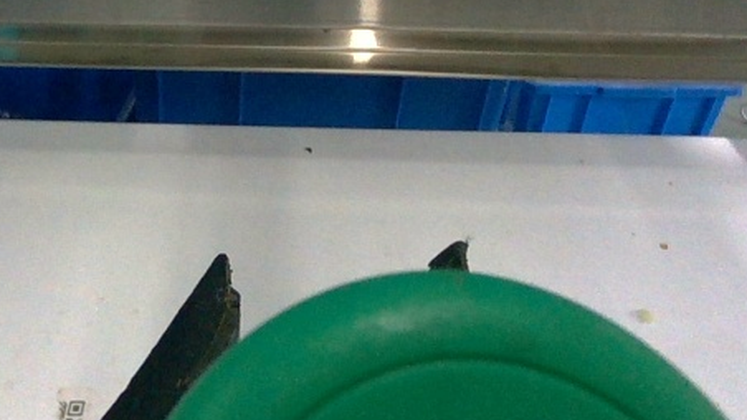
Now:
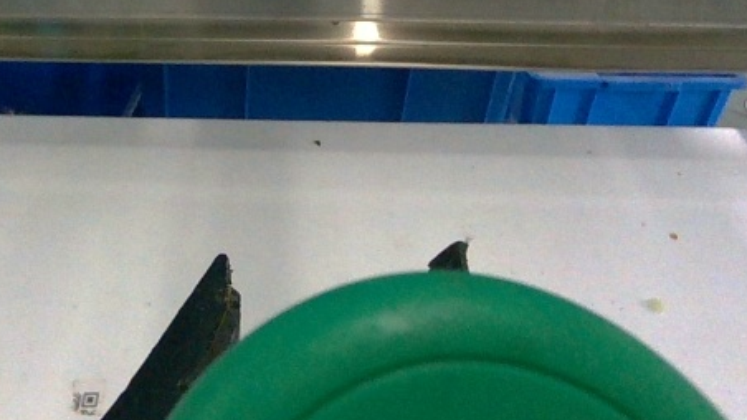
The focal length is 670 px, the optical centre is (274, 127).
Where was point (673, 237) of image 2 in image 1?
[663, 245]
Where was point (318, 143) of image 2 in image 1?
[309, 149]
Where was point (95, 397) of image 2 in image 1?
[80, 406]
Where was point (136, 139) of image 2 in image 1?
[127, 145]
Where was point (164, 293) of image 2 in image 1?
[152, 301]
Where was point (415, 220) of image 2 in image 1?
[406, 228]
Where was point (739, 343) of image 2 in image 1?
[729, 354]
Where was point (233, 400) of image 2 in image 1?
on the gripper
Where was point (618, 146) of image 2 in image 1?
[611, 155]
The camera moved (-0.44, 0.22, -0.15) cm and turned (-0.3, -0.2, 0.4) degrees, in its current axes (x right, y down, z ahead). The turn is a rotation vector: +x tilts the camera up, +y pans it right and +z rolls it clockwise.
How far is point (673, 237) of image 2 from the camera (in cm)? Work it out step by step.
Same point in image 1: (663, 245)
Lens distortion: small
With the camera's turn undone = (663, 245) rotated by (0.3, 0.2, -0.4) degrees = (667, 239)
Disparity in x = 667 - 673 = -6 px, too small to triangulate
Depth by eye ≈ 42.2 cm
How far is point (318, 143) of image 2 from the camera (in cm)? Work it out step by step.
Same point in image 1: (309, 149)
Lens distortion: small
With the camera's turn undone = (309, 149) rotated by (0.3, 0.2, -0.4) degrees = (311, 145)
Disparity in x = 311 - 318 = -7 px, too small to triangulate
Depth by eye ≈ 48.7 cm
